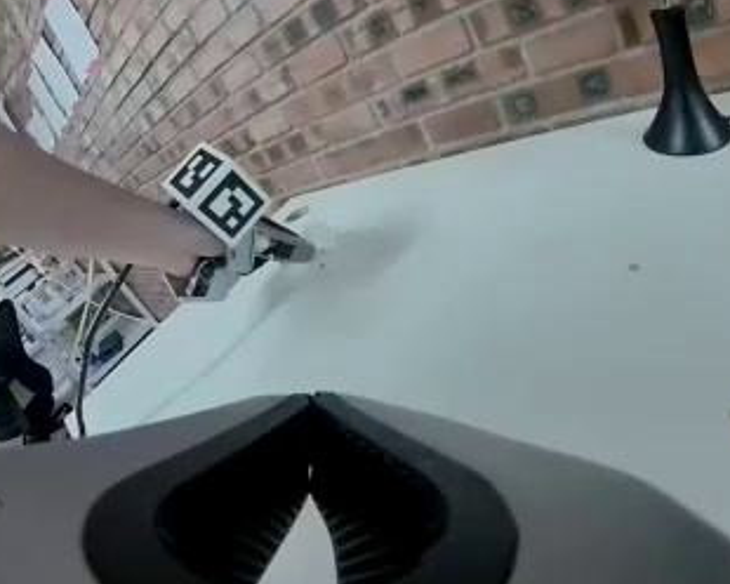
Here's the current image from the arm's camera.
the surface at (182,309)–the surface at (133,166) distance	31.4 inches
the surface at (467,52) z distance from camera	16.3 inches
Euclidean the surface at (175,184)–the surface at (467,52)	16.4 inches
camera depth of the surface at (182,201)	11.6 inches
camera proximity the surface at (175,184) vs the surface at (215,363)	The surface at (175,184)
